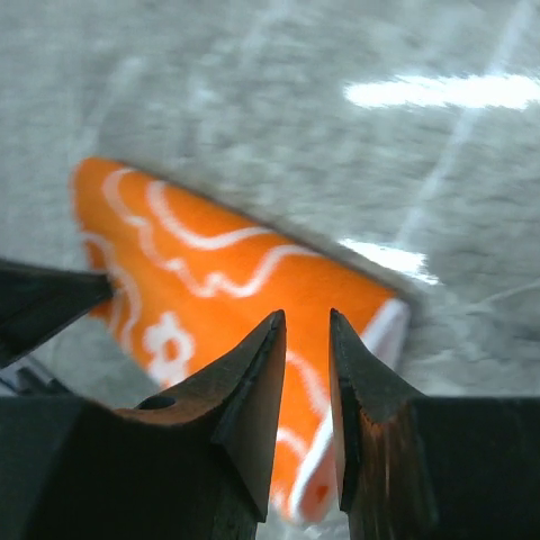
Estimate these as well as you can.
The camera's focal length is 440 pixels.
| fingers to the orange towel at (198,272) forward along the gripper's axis | 6.8 centimeters. |
| fingertip-to-orange towel at (198,272) lateral offset | Left: 6.1 centimeters. |
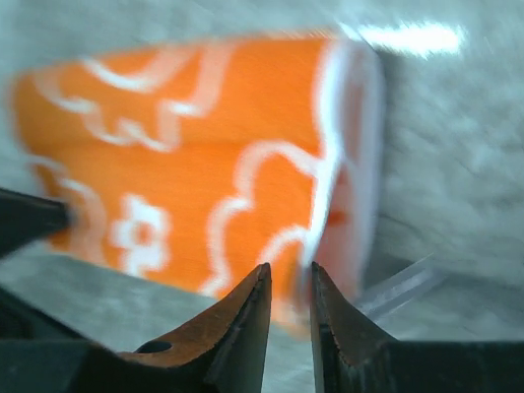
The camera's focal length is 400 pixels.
| fingers to the orange towel at (206,160) forward along the gripper's axis | 6.4 centimeters. |
| fingertip-to-orange towel at (206,160) lateral offset | Left: 4.1 centimeters. |
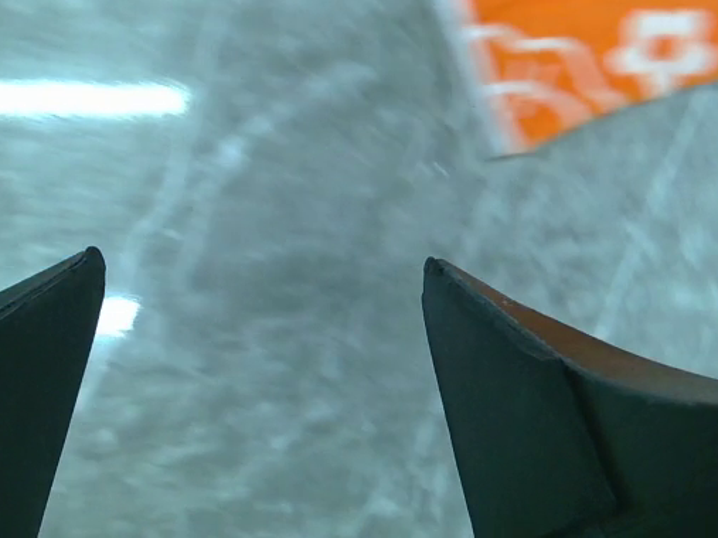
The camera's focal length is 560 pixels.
| fingers to the orange towel at (589,0) forward along the gripper's axis | 20.1 centimeters. |
| fingertip-to-orange towel at (589,0) lateral offset | Right: 17.3 centimeters. |
